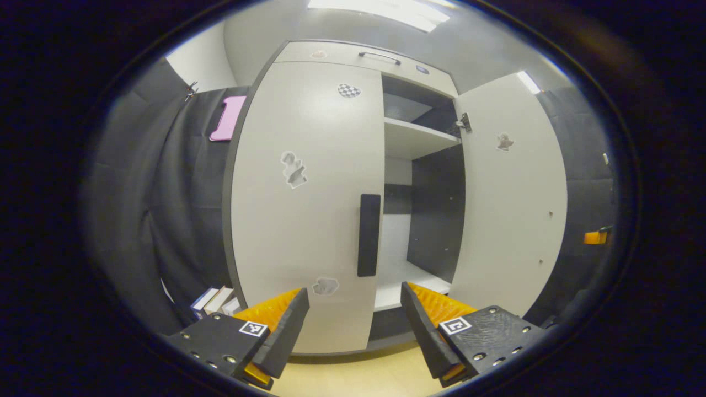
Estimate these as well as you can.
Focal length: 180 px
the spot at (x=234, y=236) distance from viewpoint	25 cm.
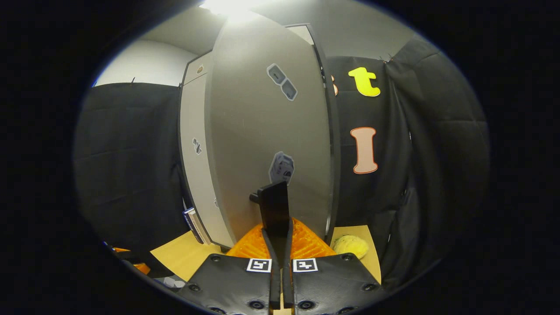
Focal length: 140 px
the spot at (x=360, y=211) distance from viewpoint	80 cm.
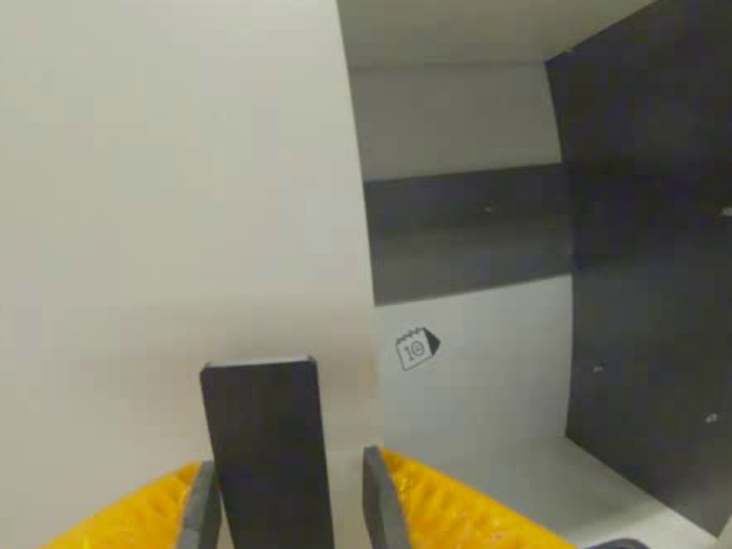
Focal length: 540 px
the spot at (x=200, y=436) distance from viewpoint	16 cm.
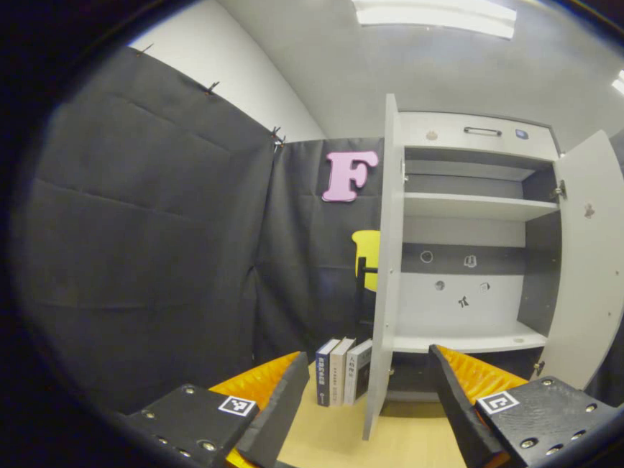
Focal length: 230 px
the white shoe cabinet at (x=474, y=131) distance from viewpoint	49 cm.
